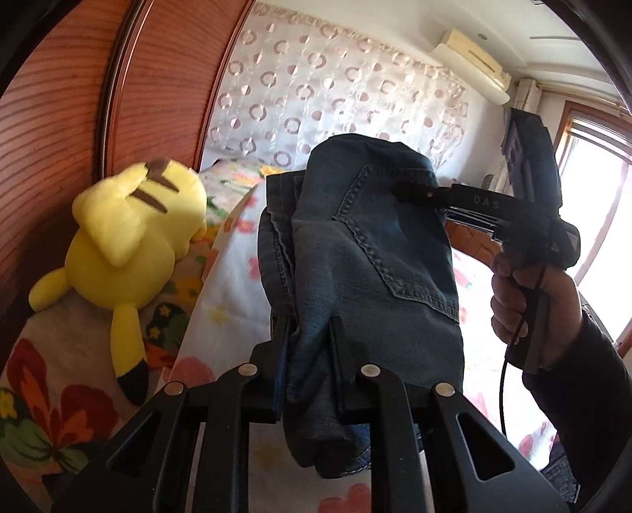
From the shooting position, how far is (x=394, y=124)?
170.0cm

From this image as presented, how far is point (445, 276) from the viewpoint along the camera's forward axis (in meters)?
0.163

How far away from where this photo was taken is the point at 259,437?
12.1 centimetres

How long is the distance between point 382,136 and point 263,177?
121.5 cm

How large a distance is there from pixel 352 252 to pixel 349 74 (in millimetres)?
2016

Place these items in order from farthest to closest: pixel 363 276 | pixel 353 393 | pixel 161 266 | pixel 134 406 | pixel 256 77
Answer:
1. pixel 256 77
2. pixel 161 266
3. pixel 134 406
4. pixel 363 276
5. pixel 353 393

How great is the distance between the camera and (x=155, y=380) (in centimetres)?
30.0

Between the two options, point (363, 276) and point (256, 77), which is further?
point (256, 77)

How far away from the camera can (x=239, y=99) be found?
1.582 meters

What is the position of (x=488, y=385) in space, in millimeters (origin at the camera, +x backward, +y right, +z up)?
(-211, 218, -146)

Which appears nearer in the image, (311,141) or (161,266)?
(161,266)

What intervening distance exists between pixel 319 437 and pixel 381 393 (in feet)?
0.104

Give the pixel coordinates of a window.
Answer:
(596, 205)

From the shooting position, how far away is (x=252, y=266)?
0.239 meters

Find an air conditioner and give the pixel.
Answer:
[474, 59]

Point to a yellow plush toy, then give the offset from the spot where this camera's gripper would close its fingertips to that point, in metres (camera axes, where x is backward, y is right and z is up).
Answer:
(122, 245), offset (-0.153, -0.277, 0.065)

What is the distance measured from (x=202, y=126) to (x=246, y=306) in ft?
3.608

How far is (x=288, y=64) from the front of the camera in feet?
4.653

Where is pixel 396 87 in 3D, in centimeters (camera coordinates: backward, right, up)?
(-150.3, 70.9, 145.0)

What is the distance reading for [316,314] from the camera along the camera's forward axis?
0.117m
